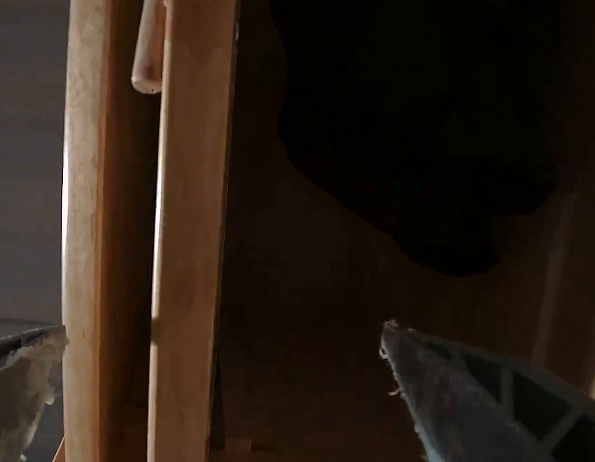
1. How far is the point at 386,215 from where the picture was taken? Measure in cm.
23.1 centimeters.
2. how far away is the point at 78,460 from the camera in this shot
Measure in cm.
Approximately 15.4 centimeters.
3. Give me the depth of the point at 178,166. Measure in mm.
I'd estimate 114 millimeters.
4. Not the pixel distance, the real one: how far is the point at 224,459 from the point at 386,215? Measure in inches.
Just about 5.8 inches.
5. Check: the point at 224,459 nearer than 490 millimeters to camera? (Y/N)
Y
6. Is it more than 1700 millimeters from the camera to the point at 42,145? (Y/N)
N
